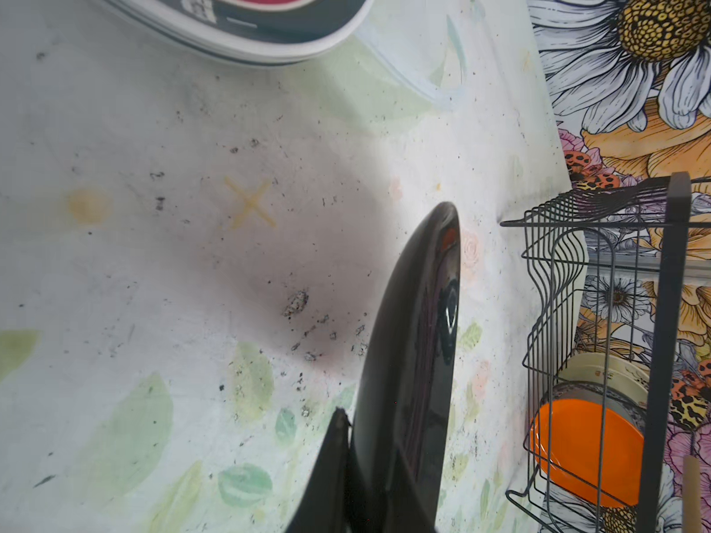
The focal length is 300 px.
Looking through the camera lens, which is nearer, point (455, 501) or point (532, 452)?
point (455, 501)

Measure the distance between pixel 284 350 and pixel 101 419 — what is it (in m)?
0.081

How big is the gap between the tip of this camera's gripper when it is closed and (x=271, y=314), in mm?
90

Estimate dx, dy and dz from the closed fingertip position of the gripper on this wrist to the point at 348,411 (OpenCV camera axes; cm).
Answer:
(-0.6, 4.7, 11.7)

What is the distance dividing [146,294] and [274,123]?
100mm

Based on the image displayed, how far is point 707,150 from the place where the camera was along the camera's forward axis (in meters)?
0.445

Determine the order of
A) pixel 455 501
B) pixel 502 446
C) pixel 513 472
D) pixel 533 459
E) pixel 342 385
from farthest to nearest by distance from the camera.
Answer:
pixel 533 459 → pixel 513 472 → pixel 502 446 → pixel 455 501 → pixel 342 385

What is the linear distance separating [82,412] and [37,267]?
5.4 centimetres

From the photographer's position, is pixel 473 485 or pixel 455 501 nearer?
pixel 455 501

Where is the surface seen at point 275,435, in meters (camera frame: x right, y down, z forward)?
(-0.046, 0.091, 0.177)

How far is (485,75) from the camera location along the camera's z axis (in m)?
0.315

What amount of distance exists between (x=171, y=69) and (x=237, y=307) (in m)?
0.104

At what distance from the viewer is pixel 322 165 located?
0.183 metres

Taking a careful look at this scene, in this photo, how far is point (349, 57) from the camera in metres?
0.191

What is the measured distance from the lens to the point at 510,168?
37.9 centimetres

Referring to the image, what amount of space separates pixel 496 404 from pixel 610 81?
46.2 cm

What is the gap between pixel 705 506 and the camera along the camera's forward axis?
0.538 metres

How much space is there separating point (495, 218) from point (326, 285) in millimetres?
260

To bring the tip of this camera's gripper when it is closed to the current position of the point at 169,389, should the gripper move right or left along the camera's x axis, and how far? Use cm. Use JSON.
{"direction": "left", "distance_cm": 8.5}

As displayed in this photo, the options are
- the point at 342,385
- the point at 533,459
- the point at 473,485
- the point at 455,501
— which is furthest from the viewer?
the point at 533,459

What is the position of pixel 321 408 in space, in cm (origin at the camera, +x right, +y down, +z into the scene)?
(-2.2, 8.6, 19.7)

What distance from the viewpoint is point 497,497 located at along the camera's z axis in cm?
43.5

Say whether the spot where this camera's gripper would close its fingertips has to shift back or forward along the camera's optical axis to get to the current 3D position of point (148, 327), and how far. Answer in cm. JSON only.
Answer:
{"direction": "forward", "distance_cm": 3.6}

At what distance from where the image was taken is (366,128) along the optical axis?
205mm

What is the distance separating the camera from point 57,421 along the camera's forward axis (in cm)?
11.5

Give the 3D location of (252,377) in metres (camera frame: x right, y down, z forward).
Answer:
(-0.056, 0.056, 0.165)

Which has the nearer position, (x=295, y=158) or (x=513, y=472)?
(x=295, y=158)
